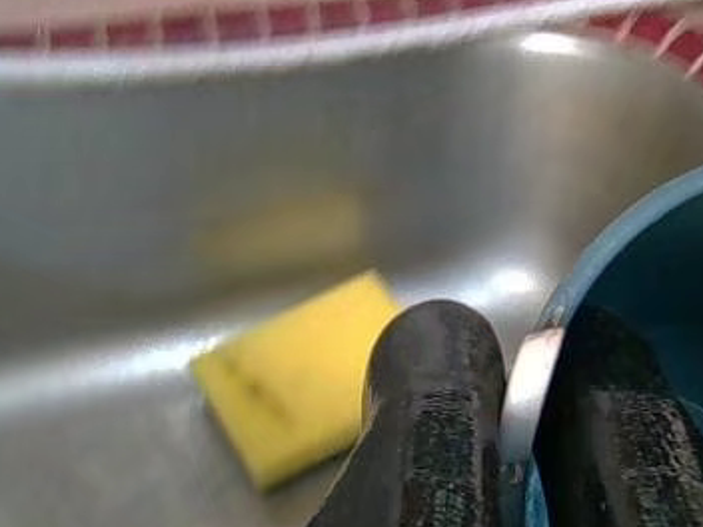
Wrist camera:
> Roughly how far is the yellow sponge at (294, 370) from the spot at pixel (634, 364) in the actual scene? (Unit: m) Round it. Just the number.
0.28
> Compute the norm of the vector from the spot at pixel (590, 22) to the spot at pixel (84, 484). (Unit: m) Round it. Just the number.
0.28
> Could you check if the yellow sponge at (294, 370) is closer to the camera than 0.2 m? (Y/N)
N
> Is it the spot at pixel (590, 22) or the spot at pixel (634, 364) that's farther from the camera?
spot at pixel (590, 22)
> Give me the depth of the spot at pixel (0, 42). (Unit: m) Round it. Just the number.
0.30
> Find the distance between the spot at pixel (658, 198) and the spot at pixel (92, 446). (Unit: m) Round it. Just the number.
0.32
> Tell which is farther away: the spot at pixel (658, 198) or the spot at pixel (84, 484).
spot at pixel (84, 484)
> What distance separates the spot at pixel (208, 364) from the spot at pixel (0, 42)? (Unit: m) Round it. Just the number.
0.15
